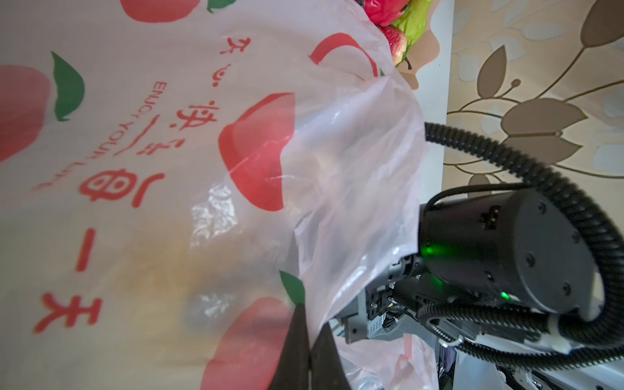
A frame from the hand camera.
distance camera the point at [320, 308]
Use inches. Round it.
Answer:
3 inches
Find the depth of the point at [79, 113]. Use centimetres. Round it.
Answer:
11 centimetres
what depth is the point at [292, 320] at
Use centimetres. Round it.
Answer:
8 centimetres
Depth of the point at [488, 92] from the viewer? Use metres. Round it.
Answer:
0.59 metres
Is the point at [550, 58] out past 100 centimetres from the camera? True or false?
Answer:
false
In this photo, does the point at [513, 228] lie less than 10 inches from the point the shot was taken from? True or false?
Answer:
true
